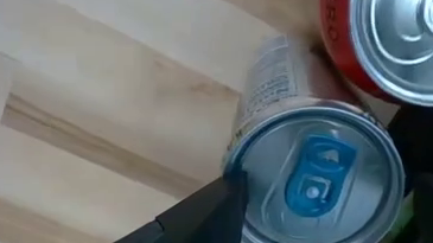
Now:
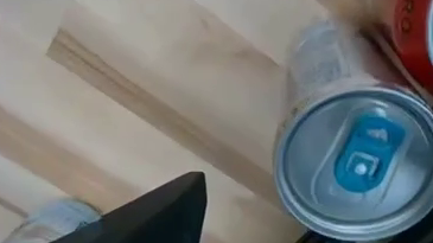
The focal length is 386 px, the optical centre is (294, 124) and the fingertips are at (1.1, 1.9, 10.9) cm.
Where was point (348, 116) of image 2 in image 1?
[296, 139]
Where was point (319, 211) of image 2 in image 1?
out of view
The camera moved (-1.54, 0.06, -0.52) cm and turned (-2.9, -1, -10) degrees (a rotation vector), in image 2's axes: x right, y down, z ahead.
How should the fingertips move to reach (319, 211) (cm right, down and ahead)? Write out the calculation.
In image 1: out of view, so can't triangulate
Depth by eye ≈ 12.3 cm
Right of the camera = (x − centre x) × depth ÷ focal length = (319 − 294) × 12.3 ÷ 386 = 0.8 cm
Down from the camera = (y − centre y) × depth ÷ focal length = (211 − 124) × 12.3 ÷ 386 = 2.8 cm
Offset = (right, down, depth) − fingertips = (0.8, 2.8, 12.3) − (1.1, 1.9, 10.9) = (-0.3, 0.9, 1.4) cm
Is that point where the fingertips would close? maybe
